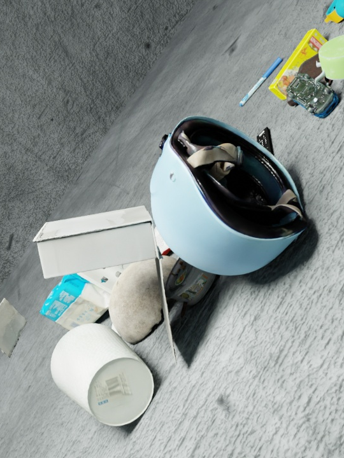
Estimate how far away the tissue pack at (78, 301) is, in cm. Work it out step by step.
Opposite edges: (52, 289), (99, 319)
Real size across the view ≈ 12.3 cm
Size in the image = √((99 − 52)² + (319 − 289)²) = 56 px
Focal length ≈ 580 px
Depth = focal length × real size / size in the image = 580 × 12.3 / 56 = 127.4 cm
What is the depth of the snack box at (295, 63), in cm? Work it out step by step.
Opposite edges: (319, 32), (275, 95)
Real size across the view ≈ 15.4 cm
Size in the image = √((319 − 275)² + (95 − 32)²) = 77 px
Depth = focal length × real size / size in the image = 580 × 15.4 / 77 = 116.0 cm
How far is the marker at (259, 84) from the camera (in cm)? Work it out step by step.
Opposite edges: (281, 58), (239, 106)
Real size across the view ≈ 14.9 cm
Size in the image = √((281 − 239)² + (106 − 58)²) = 64 px
Depth = focal length × real size / size in the image = 580 × 14.9 / 64 = 135.0 cm
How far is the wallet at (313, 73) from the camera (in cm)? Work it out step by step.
Opposite edges: (289, 105), (329, 79)
Real size across the view ≈ 9.0 cm
Size in the image = √((329 − 289)² + (105 − 79)²) = 48 px
Depth = focal length × real size / size in the image = 580 × 9.0 / 48 = 108.8 cm
